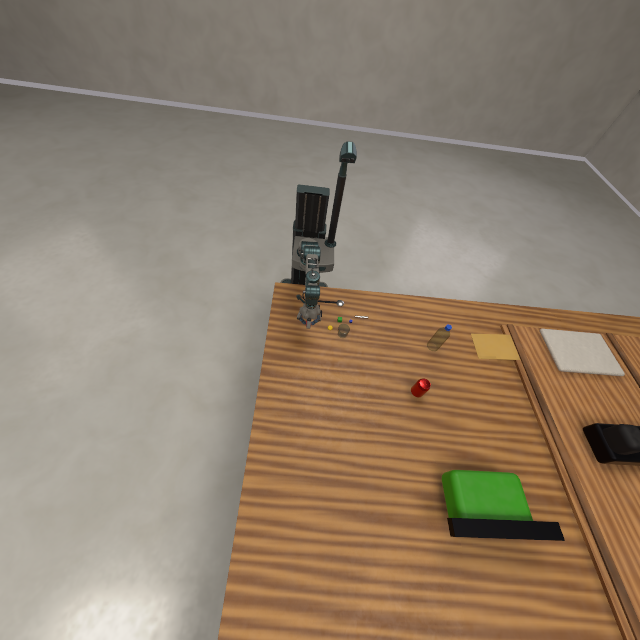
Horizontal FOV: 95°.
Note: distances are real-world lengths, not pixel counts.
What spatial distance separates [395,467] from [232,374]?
1536mm

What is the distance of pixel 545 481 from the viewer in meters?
1.40

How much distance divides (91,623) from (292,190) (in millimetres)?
4313

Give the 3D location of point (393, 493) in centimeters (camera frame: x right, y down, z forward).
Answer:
(32.7, 77.3, 129.9)

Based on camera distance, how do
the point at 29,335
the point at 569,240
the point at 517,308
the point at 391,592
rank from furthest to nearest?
the point at 569,240 > the point at 29,335 > the point at 517,308 > the point at 391,592

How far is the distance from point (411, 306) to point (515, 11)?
540.7cm

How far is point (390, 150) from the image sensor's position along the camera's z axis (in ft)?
16.62

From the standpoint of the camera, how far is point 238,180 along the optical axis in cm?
405.0

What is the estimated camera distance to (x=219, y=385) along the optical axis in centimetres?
236.2

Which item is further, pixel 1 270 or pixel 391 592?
pixel 1 270

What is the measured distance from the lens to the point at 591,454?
4.838ft

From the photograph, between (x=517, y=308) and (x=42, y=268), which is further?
(x=42, y=268)

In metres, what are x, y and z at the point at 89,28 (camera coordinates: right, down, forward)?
(-3.558, -4.499, 4.502)

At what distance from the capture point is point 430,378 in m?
1.65

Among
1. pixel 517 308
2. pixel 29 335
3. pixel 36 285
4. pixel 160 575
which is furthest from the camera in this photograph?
pixel 36 285

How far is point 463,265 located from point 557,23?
418.7cm

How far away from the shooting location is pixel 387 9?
13.914ft

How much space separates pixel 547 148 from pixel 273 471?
24.838 feet

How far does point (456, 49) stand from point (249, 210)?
4253 mm

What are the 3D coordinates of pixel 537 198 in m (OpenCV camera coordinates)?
(3.475, -1.941, 4.660)

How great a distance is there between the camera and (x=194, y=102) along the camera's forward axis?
5255mm

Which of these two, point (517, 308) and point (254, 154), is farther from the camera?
point (254, 154)

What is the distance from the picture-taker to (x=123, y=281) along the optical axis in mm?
2852
